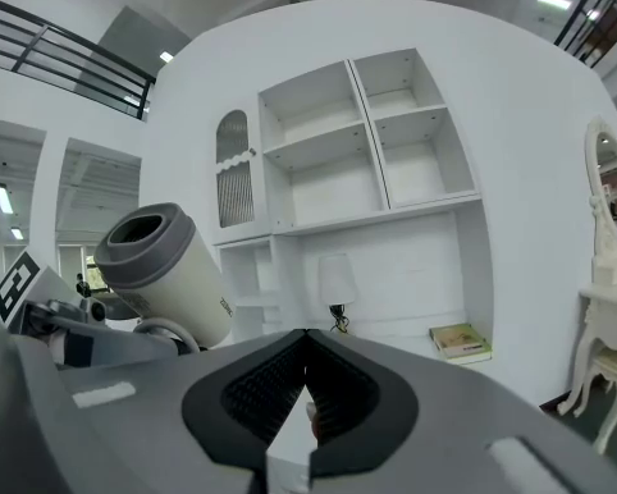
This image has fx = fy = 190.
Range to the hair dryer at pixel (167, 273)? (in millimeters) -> Roughly 102mm from the viewpoint.
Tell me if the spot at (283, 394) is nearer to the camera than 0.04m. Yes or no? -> No
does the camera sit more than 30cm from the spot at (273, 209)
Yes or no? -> Yes
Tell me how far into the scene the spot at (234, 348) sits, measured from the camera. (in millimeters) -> 78mm.
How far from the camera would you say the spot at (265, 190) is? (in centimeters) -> It's roughly 67.5cm from the lens.
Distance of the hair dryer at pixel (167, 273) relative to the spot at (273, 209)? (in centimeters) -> Best guess: 62.7cm.
